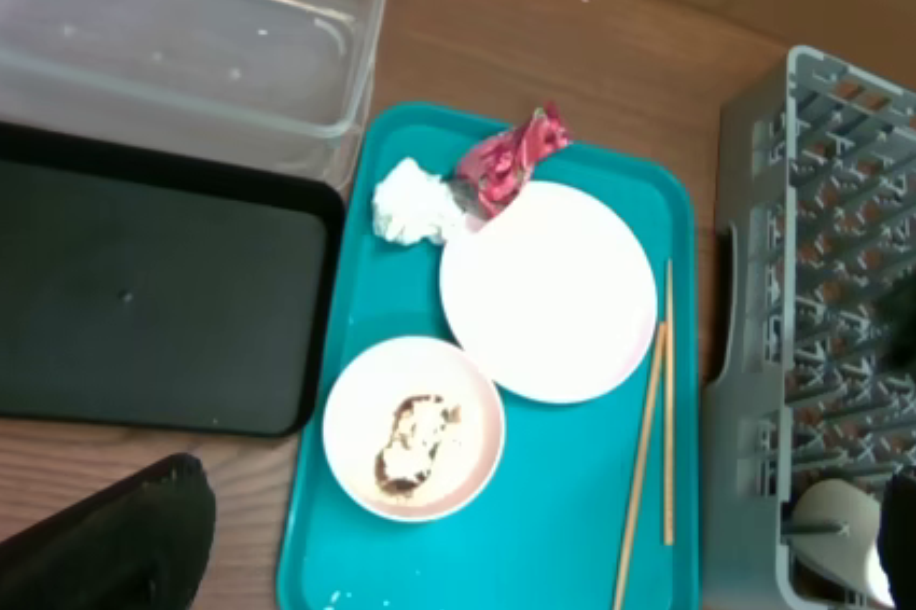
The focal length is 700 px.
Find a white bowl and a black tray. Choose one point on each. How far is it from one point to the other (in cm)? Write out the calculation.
White bowl: pixel (410, 365), depth ≈ 49.1 cm
Black tray: pixel (95, 276), depth ≈ 46.8 cm
Offset in the image plane ≈ 21.7 cm
Depth offset = 49.1 - 46.8 = 2.3 cm
Total distance = √(offset in the image plane² + depth offset²) = √(21.7² + 2.3²) = 21.8 cm
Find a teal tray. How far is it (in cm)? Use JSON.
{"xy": [501, 567], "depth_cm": 49.3}
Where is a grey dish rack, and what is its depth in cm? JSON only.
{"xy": [871, 182], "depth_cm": 72.3}
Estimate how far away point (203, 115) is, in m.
0.442
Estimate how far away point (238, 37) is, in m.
0.566
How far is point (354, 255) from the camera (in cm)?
53.2
